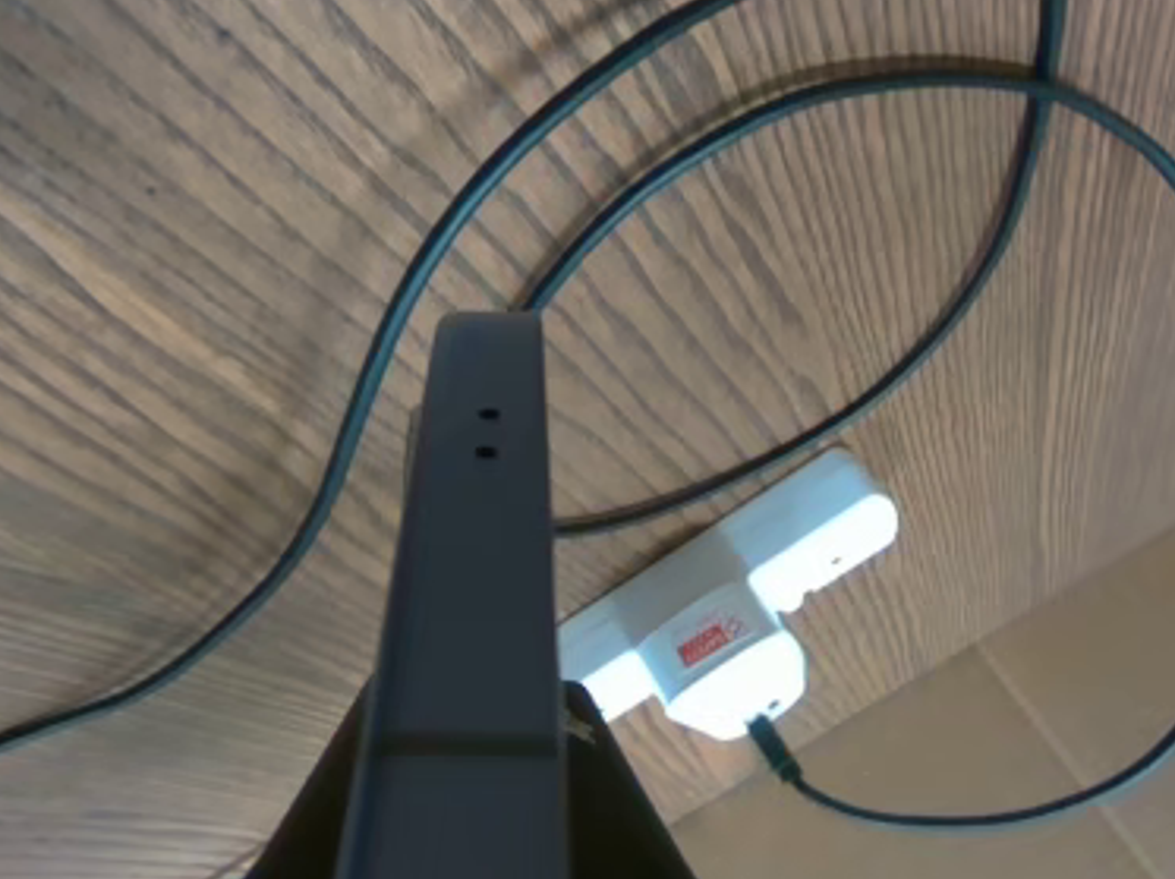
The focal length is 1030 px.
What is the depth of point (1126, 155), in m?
0.31
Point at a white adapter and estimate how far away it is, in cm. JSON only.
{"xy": [682, 637], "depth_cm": 35.3}
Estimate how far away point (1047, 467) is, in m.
0.49
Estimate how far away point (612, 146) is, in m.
0.22
